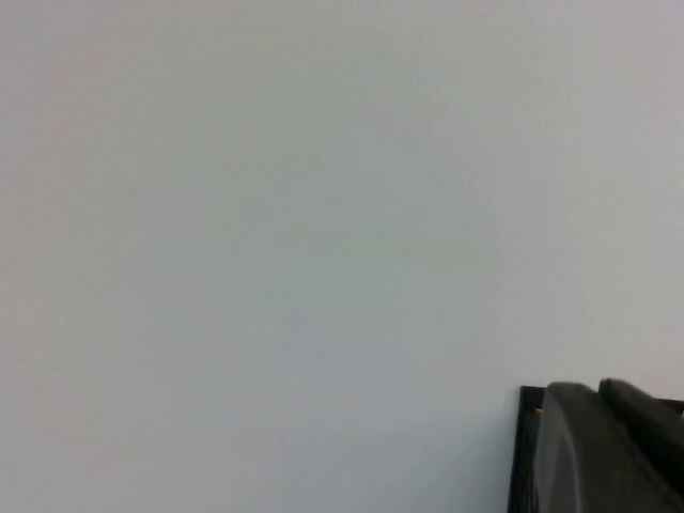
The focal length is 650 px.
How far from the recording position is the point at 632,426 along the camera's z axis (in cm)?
9.7

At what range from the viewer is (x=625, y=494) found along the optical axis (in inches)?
3.12

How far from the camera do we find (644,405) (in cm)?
10.4

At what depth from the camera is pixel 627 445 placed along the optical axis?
0.091 metres

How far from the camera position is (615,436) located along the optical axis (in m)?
0.093

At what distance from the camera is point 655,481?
0.082 m
